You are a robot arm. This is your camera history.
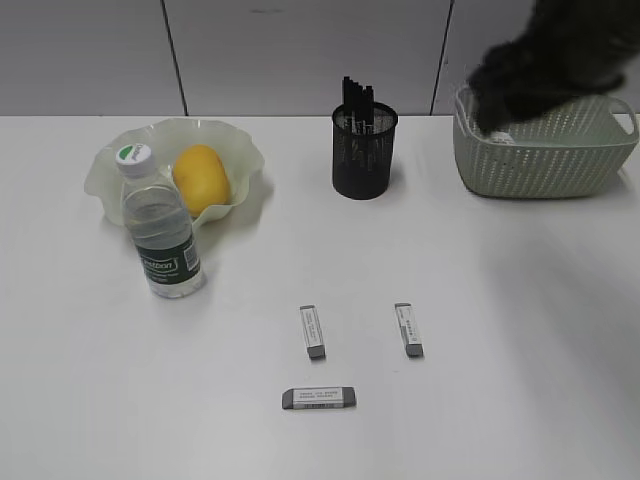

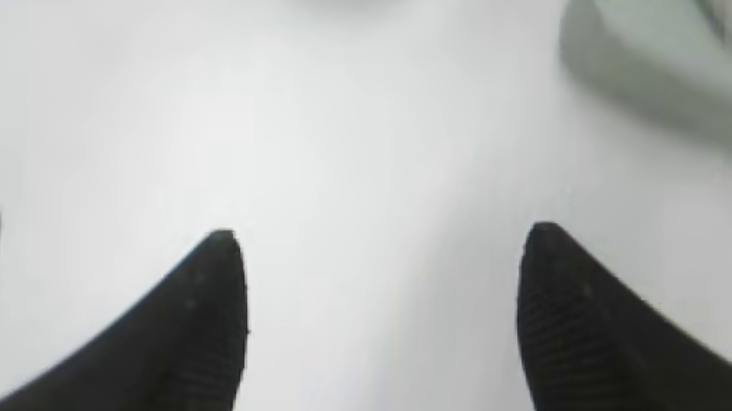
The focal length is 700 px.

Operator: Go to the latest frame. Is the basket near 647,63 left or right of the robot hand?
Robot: Right
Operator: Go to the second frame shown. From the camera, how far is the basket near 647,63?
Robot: 0.259 metres
